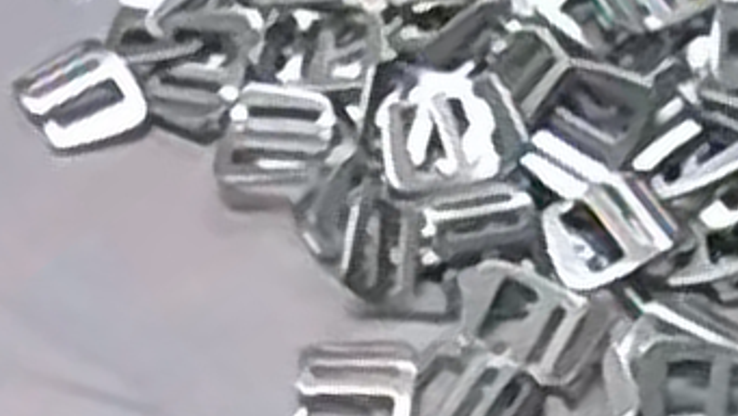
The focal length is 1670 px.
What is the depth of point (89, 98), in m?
0.563
